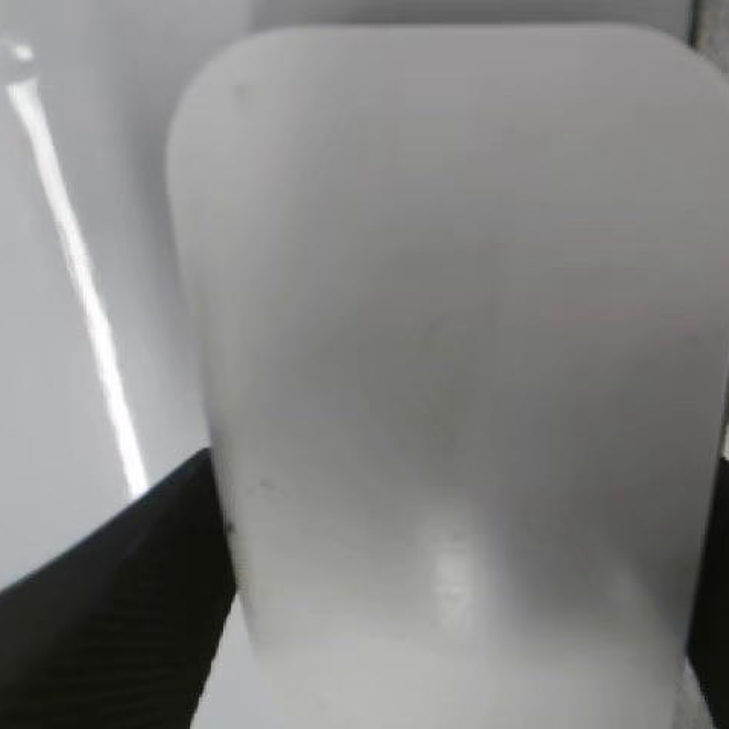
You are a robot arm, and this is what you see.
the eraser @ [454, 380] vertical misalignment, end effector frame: 3 centimetres up.
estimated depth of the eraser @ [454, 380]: 9 centimetres.
